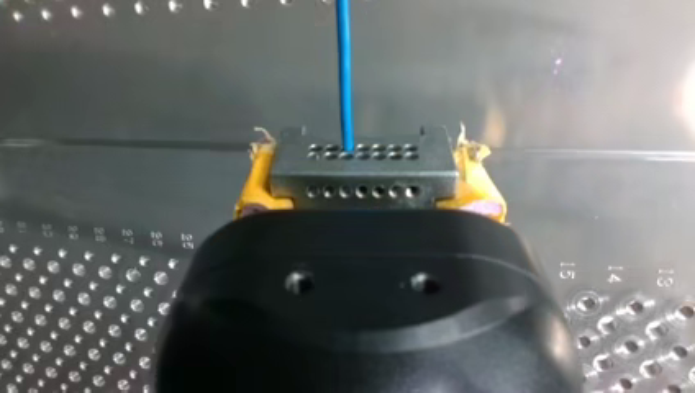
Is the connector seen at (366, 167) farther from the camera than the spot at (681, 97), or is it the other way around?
the spot at (681, 97)
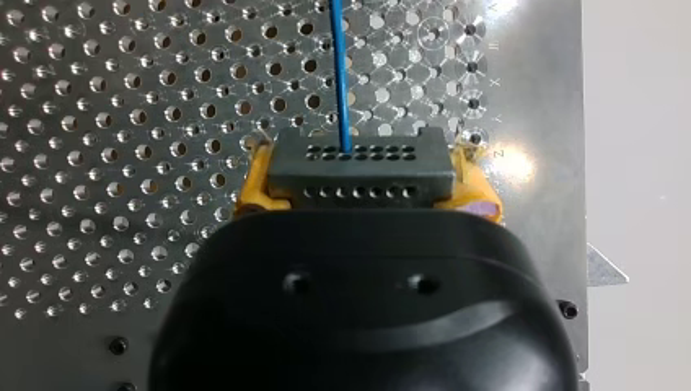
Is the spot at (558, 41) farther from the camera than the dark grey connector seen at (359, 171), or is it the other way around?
the spot at (558, 41)
